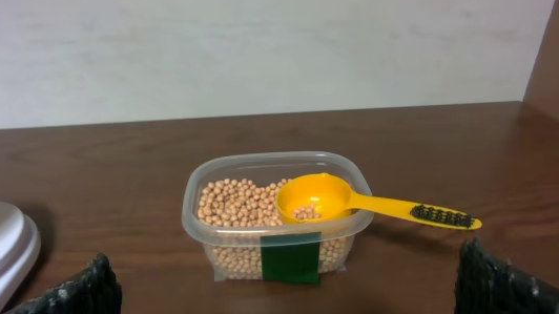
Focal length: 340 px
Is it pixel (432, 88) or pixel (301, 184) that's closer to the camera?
Pixel (301, 184)
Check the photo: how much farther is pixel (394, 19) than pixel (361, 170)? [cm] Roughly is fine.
~11 cm
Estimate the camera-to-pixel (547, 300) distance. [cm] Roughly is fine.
~6 cm
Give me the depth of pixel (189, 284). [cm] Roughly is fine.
~30 cm
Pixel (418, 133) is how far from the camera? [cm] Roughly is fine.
~54 cm
